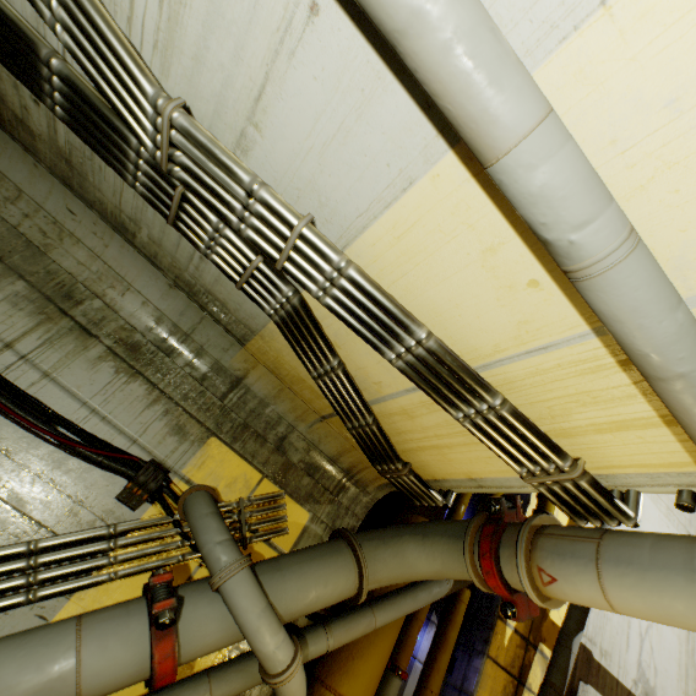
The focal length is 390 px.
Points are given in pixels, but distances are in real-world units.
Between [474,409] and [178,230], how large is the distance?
2.31 m

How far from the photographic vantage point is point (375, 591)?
13.0 ft

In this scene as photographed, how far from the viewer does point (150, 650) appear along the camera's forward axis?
248cm

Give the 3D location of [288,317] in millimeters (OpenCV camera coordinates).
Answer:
(-423, -211, 2845)

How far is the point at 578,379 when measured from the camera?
6.59ft

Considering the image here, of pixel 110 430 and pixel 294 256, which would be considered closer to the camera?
pixel 294 256

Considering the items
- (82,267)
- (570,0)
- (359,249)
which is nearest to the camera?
(570,0)

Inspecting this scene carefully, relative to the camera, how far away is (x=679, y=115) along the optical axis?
1.17 metres

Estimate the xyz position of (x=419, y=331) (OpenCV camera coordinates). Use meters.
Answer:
(0.40, -0.09, 2.19)

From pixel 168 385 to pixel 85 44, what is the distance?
2522mm

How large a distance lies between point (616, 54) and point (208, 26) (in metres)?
1.60

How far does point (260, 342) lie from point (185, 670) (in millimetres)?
2747

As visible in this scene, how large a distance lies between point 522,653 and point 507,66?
639 cm

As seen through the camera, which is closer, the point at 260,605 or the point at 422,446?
the point at 260,605

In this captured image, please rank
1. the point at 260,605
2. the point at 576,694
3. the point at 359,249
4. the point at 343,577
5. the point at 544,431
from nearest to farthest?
the point at 359,249, the point at 544,431, the point at 260,605, the point at 343,577, the point at 576,694

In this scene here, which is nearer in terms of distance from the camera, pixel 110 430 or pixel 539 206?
pixel 539 206

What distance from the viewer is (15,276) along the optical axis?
3.35m

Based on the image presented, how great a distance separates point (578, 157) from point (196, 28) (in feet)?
5.60

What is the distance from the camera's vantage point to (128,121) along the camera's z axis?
2.22m

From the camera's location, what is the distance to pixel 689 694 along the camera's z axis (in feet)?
21.6

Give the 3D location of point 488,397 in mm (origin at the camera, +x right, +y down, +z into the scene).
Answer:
(817, 291, 2242)

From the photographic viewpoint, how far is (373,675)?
3617mm

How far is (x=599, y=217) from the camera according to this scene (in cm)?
125
